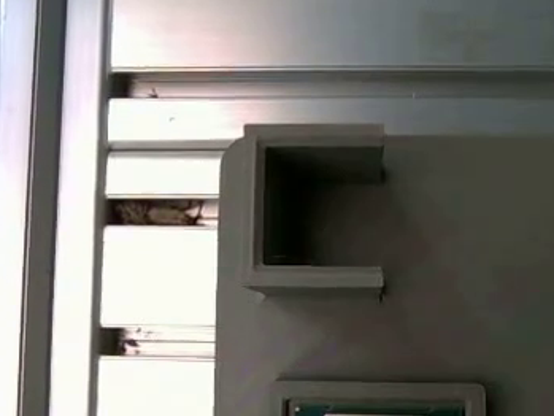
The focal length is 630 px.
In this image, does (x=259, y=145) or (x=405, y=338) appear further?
(x=405, y=338)

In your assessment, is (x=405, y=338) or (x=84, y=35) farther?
(x=84, y=35)

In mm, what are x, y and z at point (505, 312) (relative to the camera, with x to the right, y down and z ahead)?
(66, 30, 174)

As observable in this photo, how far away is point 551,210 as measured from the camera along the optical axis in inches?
6.95

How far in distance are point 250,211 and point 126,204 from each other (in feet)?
0.219

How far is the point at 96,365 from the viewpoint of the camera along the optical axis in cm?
19.5

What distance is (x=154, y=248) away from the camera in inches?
7.81

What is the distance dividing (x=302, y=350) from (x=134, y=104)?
9.4cm

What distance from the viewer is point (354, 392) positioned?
165mm

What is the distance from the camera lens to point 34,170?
0.205m

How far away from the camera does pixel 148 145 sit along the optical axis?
20.5 cm

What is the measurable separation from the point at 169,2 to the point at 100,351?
112mm

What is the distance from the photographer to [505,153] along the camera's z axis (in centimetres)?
18.1

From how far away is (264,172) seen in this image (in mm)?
154

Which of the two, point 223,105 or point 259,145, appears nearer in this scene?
point 259,145

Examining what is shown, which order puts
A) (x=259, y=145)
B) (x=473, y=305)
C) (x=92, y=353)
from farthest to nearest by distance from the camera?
(x=92, y=353) → (x=473, y=305) → (x=259, y=145)

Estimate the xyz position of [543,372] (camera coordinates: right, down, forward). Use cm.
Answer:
(7.6, 4.6, 16.9)

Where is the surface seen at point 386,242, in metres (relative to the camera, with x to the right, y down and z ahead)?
(0.032, 0.010, 0.182)

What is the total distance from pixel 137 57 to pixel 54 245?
2.54 inches

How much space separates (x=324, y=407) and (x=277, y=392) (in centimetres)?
1.4

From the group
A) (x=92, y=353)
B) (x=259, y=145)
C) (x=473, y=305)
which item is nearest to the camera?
(x=259, y=145)

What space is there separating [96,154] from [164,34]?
0.144ft

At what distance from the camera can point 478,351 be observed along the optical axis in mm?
173
